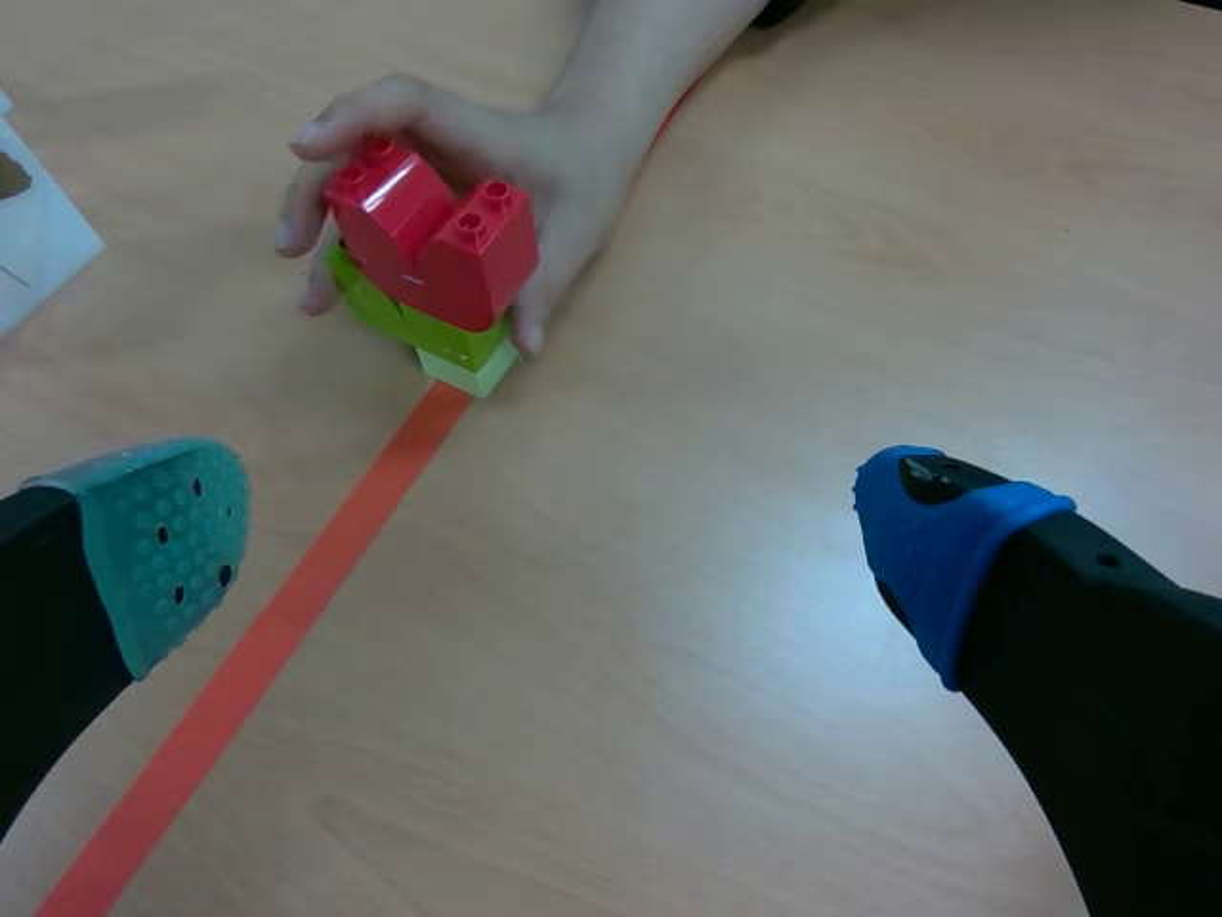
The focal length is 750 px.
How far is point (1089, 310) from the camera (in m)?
0.354
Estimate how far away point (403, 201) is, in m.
0.251
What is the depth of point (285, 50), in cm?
45.2
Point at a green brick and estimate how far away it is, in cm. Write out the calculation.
Pixel: (468, 348)
Edges: (335, 278), (495, 350)
Size in the image = √((495 - 335)² + (350 - 278)²) = 175 px
Physical size ≈ 7.1 cm
Distance = focal length · physical size / size in the image = 750 · 7.1 / 175 = 30.4 cm
